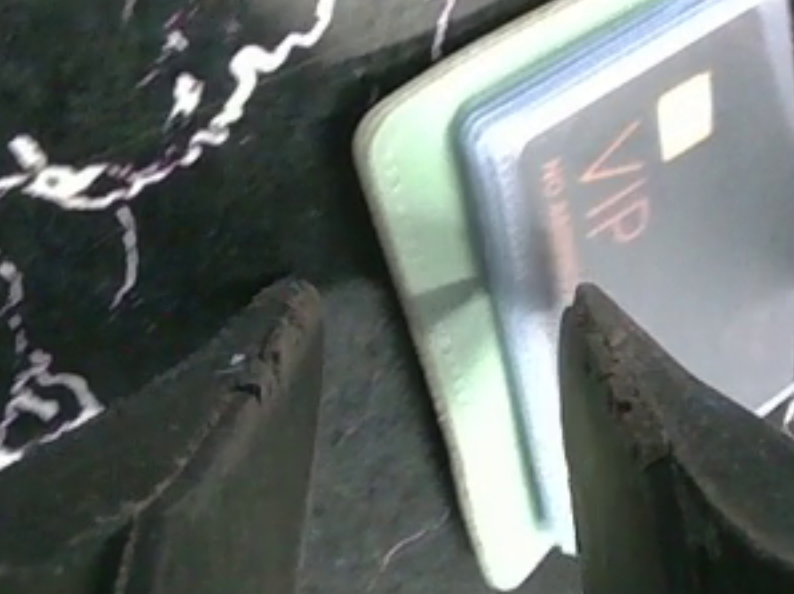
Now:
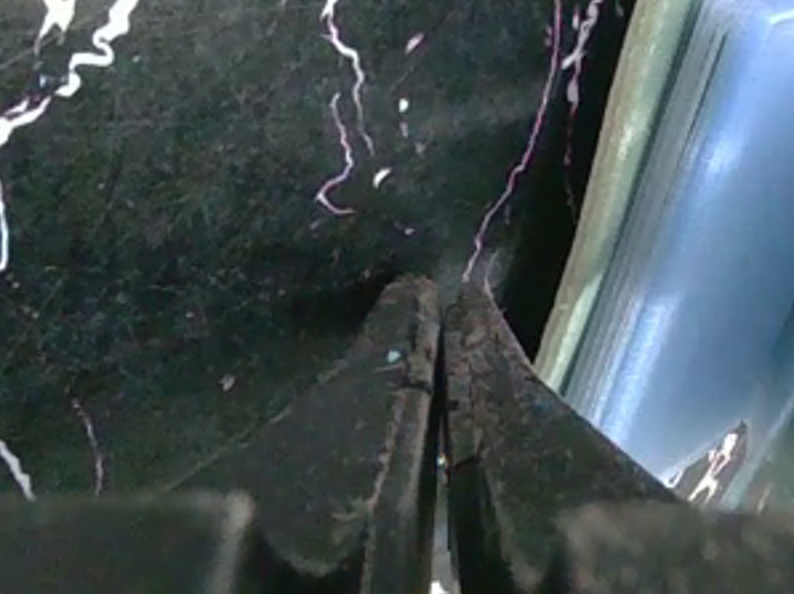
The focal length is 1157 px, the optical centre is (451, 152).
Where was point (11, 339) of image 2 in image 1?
[132, 343]
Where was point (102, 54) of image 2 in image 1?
[218, 134]
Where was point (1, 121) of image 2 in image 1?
[136, 177]
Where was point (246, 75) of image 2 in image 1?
[335, 160]
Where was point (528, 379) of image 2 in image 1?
on the gripper
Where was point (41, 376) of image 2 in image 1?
[152, 376]
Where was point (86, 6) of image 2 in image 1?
[208, 98]
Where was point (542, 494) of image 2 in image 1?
on the gripper
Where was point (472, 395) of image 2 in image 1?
on the gripper
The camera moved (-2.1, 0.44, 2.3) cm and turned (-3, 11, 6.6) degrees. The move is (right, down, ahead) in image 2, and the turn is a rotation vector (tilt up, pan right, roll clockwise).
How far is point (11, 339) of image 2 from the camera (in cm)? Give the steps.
Match in image 1: (132, 343)
Lens distortion: small
Without the rotation = (132, 343) rotated by (3, -11, -6.6) degrees = (-96, 344)
Shift in x = -96 - 11 = -107 px
Pixels from centre = -96 - 451 = -547 px
Depth = (focal length × move right - pixels from centre × move ahead) / shift = (1157 × (-2.1) - (-547) × 2.3) / (-107) = (-2429.7 - (-1258.1)) / (-107) = -1171.6 / (-107) = 10.9 cm
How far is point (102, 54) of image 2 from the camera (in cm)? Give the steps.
Match in image 1: (218, 134)
Lens distortion: small
Without the rotation = (218, 134) rotated by (3, -11, -6.6) degrees = (-30, 112)
Shift in x = -30 - 102 = -132 px
Pixels from centre = -30 - 451 = -481 px
Depth = (focal length × move right - pixels from centre × move ahead) / shift = (1157 × (-2.1) - (-481) × 2.3) / (-132) = (-2429.7 - (-1106.3)) / (-132) = -1323.4 / (-132) = 10.0 cm
